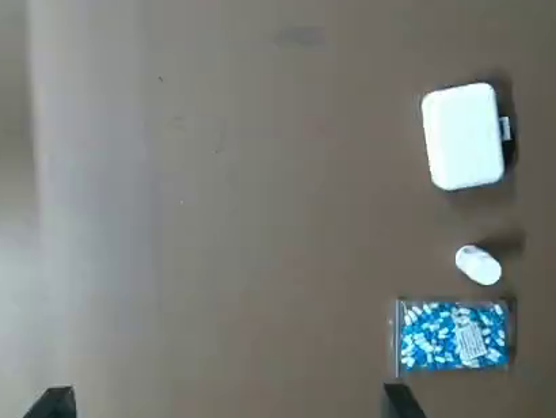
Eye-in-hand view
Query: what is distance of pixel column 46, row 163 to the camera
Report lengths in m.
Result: about 0.598 m
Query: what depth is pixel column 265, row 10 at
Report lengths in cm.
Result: about 57.6 cm
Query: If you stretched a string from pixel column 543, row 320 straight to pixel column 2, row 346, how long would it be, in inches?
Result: about 25.9 in
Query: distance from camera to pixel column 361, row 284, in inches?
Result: about 24.6 in
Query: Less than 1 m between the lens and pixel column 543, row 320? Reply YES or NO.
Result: YES
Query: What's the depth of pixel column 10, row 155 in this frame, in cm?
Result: about 59.6 cm
